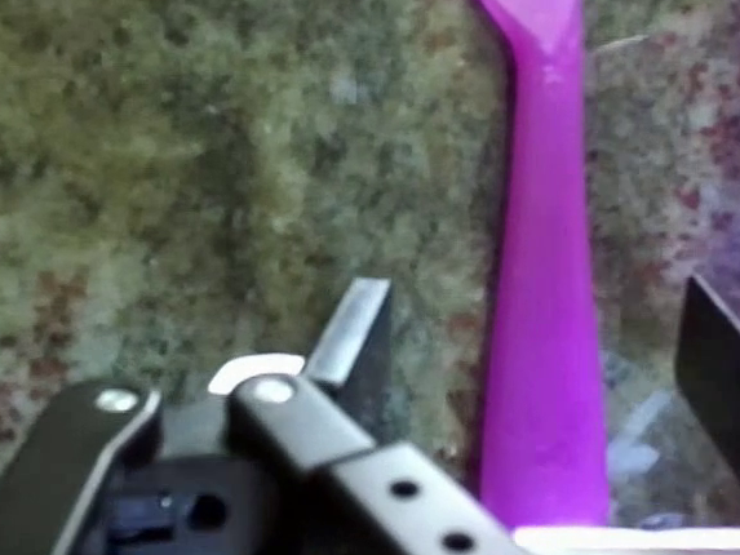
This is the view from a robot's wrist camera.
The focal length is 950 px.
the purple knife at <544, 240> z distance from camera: 6.8 inches
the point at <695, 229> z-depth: 7.2 inches
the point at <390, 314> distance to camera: 6.3 inches
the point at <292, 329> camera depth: 6.5 inches
